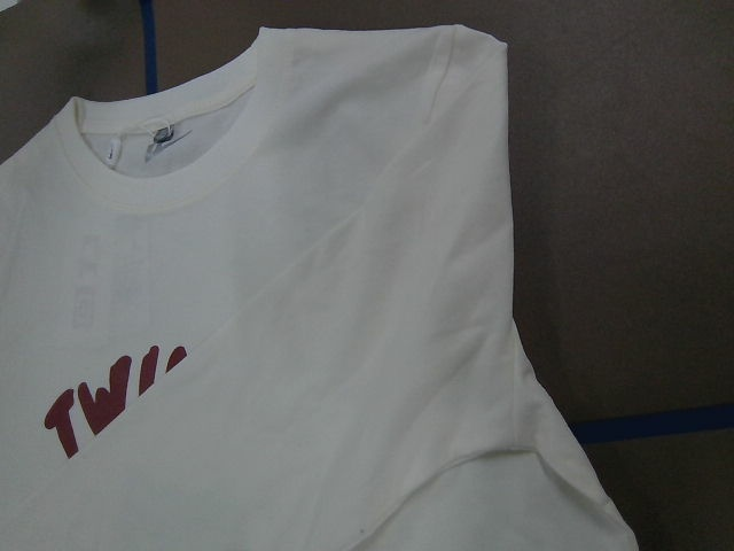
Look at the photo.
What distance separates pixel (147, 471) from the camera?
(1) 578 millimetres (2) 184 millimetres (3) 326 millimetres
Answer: (3)
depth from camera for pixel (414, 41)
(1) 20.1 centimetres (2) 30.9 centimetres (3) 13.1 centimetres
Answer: (2)
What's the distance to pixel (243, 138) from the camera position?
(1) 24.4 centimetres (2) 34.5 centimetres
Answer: (2)
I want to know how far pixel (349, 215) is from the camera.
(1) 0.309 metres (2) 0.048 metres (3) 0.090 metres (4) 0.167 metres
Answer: (1)
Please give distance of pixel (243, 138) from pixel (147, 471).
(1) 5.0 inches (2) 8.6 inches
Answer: (2)
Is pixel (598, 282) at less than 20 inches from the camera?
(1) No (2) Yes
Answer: (2)
